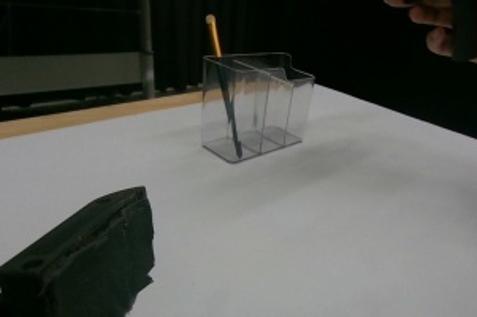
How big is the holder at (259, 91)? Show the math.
Actual size ≈ 12.5 cm
Edges: (257, 54), (257, 156)
Size in pixels = 156 - 54 = 102 px
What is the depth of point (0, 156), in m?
0.33
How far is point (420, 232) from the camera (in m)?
0.32
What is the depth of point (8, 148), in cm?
34.1
